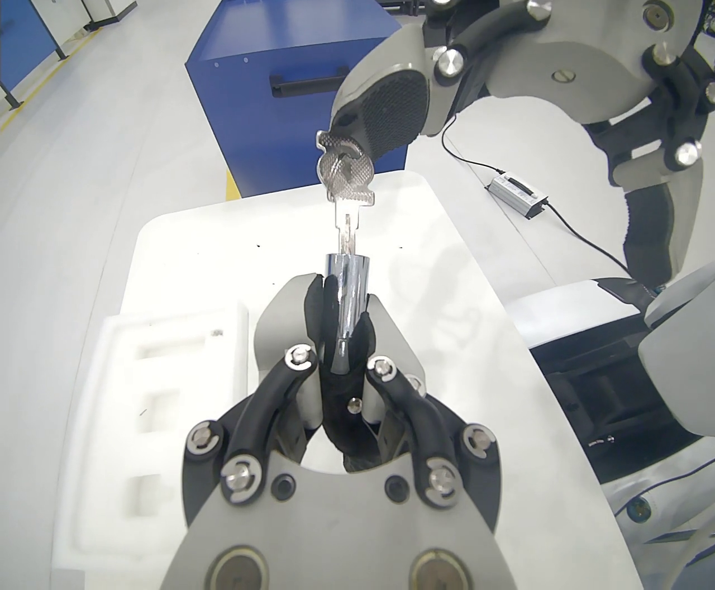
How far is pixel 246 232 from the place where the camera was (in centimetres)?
50.9

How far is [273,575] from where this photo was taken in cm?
4.6

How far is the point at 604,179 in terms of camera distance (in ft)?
4.726

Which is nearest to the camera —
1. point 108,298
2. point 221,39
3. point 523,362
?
point 523,362

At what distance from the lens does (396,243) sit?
47.3 centimetres

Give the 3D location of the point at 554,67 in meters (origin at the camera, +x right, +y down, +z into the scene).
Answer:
(0.077, -0.085, 0.088)

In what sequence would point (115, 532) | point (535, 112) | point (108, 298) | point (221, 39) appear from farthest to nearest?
point (535, 112) > point (108, 298) > point (221, 39) > point (115, 532)

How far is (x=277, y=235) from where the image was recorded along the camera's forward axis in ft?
1.637

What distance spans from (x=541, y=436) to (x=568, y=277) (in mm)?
1148

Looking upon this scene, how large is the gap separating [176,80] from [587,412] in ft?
11.579

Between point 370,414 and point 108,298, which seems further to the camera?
point 108,298

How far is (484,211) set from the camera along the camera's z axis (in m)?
1.365

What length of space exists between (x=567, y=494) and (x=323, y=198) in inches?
22.99

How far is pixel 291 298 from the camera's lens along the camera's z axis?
0.343ft

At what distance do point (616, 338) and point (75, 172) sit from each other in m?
2.907

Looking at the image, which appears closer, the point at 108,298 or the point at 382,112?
the point at 382,112

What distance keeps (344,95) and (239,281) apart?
0.401m

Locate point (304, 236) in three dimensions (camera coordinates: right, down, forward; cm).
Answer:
(-7.0, -11.9, 49.5)

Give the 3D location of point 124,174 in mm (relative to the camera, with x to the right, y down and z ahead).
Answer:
(-1393, -808, 1630)

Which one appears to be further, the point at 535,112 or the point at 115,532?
the point at 535,112

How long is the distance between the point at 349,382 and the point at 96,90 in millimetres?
3924

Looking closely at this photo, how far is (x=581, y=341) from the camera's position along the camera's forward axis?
0.655 metres

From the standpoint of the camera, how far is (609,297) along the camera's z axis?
0.684 m
